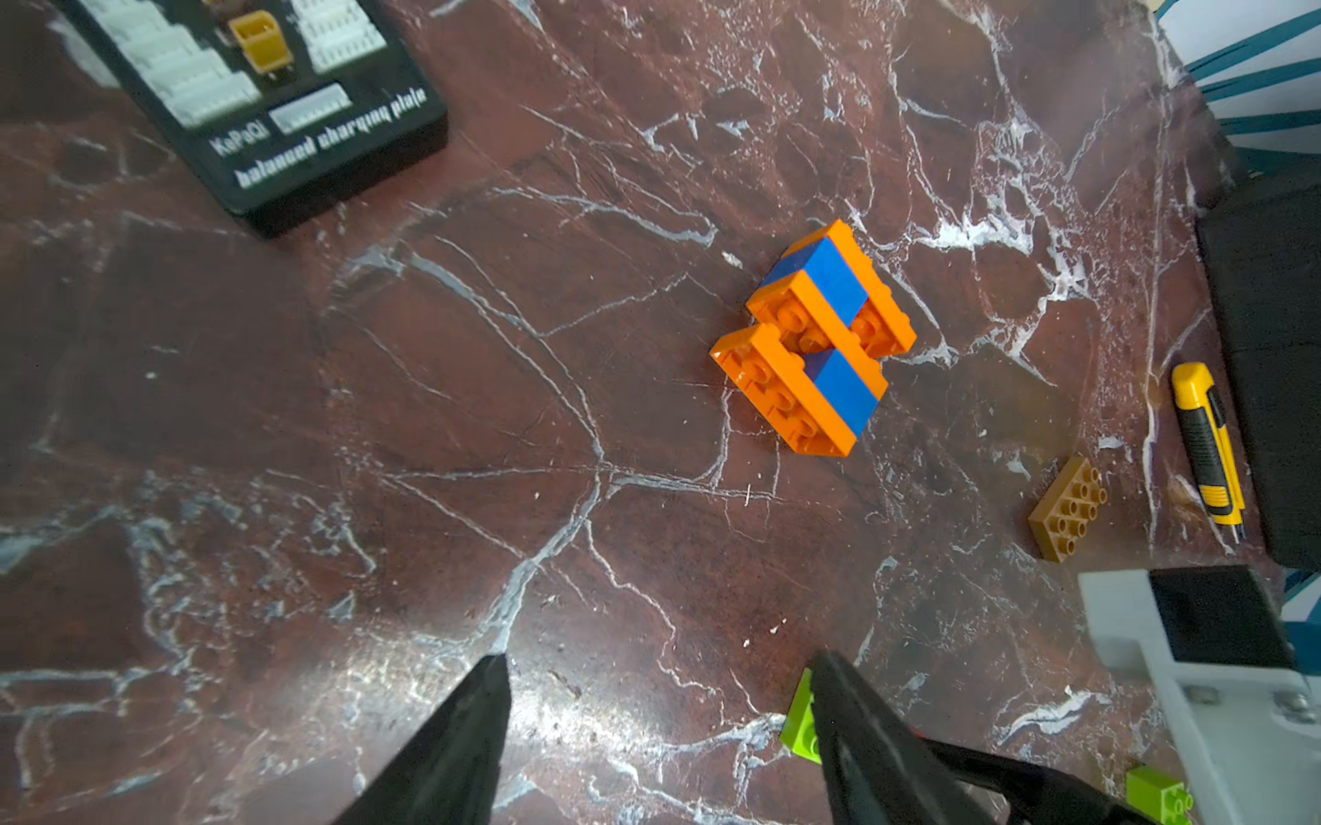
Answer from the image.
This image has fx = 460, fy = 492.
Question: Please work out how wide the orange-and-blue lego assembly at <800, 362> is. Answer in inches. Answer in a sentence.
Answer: The span of the orange-and-blue lego assembly at <800, 362> from edge to edge is 2.7 in.

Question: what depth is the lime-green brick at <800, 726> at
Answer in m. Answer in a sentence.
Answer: Seen from the camera, the lime-green brick at <800, 726> lies at a depth of 0.206 m.

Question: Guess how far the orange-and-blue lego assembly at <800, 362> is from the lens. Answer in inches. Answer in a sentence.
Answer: The orange-and-blue lego assembly at <800, 362> sits 7.3 in from the camera.

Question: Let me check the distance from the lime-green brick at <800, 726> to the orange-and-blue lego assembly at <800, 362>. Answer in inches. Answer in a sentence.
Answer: Taking depth into account, the lime-green brick at <800, 726> and the orange-and-blue lego assembly at <800, 362> are 6.0 in apart.

